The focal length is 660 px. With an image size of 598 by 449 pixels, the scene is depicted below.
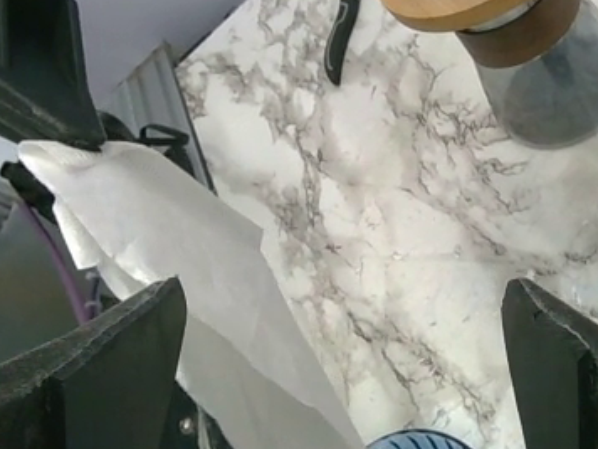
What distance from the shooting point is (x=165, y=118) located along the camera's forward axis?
0.717 metres

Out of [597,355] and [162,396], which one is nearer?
[597,355]

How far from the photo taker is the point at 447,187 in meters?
0.433

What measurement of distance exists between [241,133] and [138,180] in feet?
1.431

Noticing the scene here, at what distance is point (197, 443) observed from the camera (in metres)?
0.476

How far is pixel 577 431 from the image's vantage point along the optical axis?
94mm

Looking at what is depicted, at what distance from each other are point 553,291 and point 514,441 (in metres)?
0.083

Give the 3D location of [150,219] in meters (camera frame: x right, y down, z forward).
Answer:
(-0.038, -0.001, 0.175)

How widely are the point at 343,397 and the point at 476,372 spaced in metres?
0.092

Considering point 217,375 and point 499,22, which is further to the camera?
point 499,22

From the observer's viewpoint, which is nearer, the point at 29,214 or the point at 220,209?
the point at 220,209

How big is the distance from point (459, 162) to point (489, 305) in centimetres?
10.7

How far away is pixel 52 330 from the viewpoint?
66.7cm

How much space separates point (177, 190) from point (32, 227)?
657 mm

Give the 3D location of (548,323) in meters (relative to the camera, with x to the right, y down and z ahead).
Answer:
(0.043, 0.017, 0.109)

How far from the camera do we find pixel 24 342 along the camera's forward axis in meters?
0.692

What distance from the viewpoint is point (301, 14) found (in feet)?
2.105

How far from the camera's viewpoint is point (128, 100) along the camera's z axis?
79.3 centimetres

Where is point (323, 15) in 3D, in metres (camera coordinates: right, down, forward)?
(0.023, -0.196, 0.615)

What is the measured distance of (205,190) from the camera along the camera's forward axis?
0.709 feet

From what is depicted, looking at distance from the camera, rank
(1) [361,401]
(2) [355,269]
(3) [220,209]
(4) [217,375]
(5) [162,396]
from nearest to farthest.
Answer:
(5) [162,396]
(4) [217,375]
(3) [220,209]
(1) [361,401]
(2) [355,269]

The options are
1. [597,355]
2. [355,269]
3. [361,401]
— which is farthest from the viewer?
[355,269]

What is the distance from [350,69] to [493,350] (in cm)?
28.6
